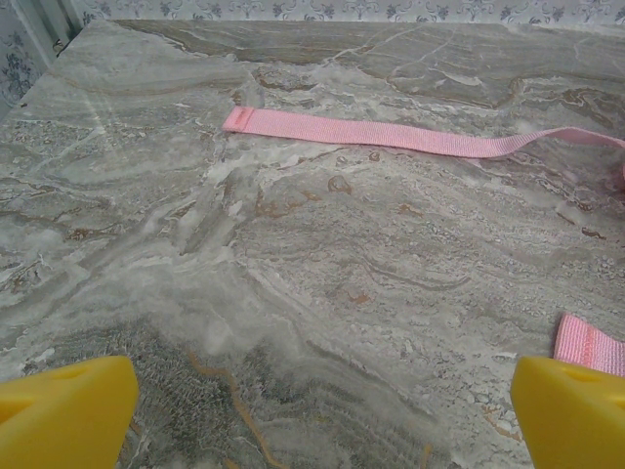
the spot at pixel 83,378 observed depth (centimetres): 7.8
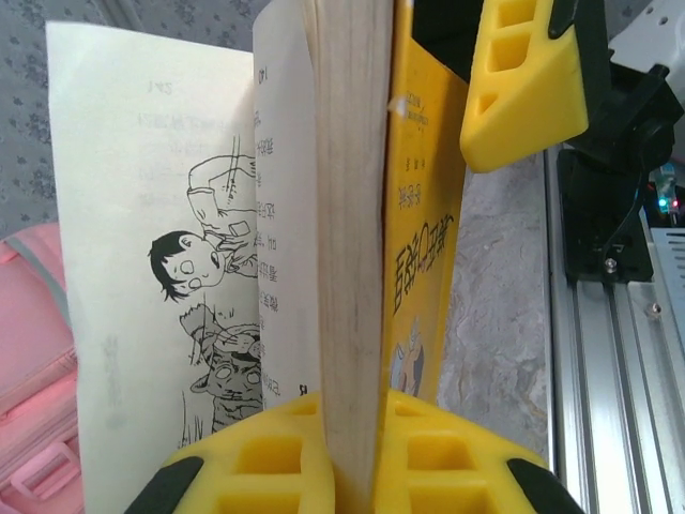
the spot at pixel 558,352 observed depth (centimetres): 34.4
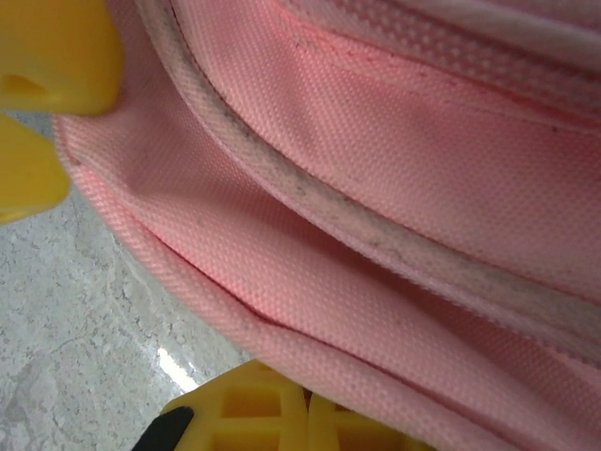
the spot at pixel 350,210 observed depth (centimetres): 6.6
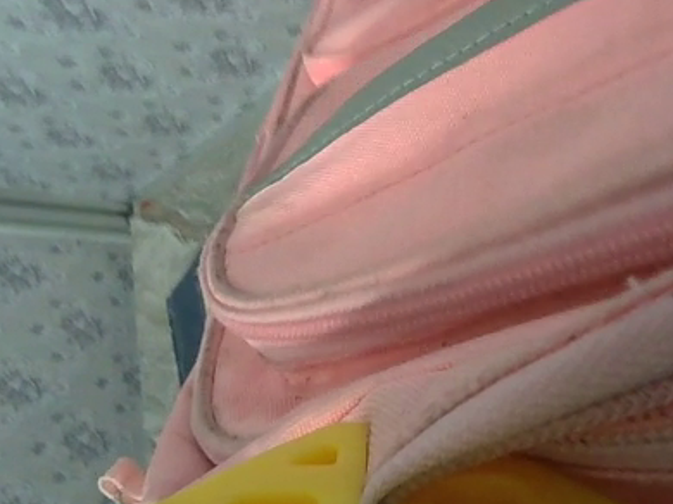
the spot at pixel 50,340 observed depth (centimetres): 70.6
